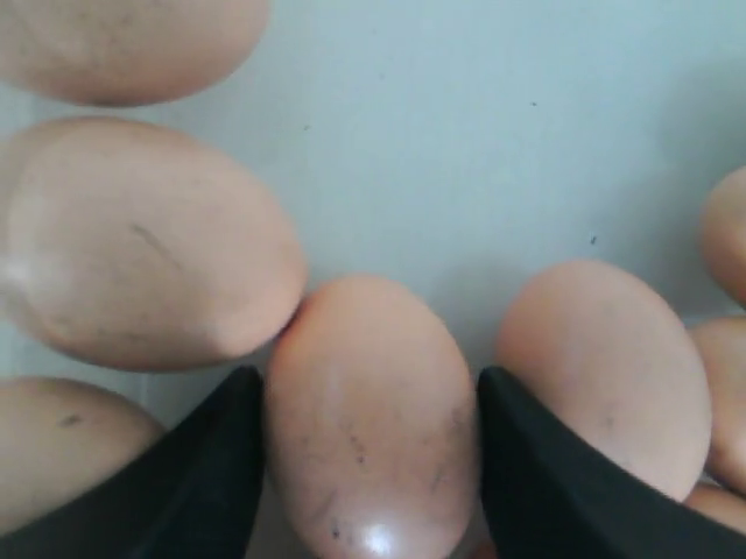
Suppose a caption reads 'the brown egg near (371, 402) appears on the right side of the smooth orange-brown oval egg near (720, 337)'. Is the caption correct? no
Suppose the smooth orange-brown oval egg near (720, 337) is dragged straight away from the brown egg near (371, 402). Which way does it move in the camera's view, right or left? right
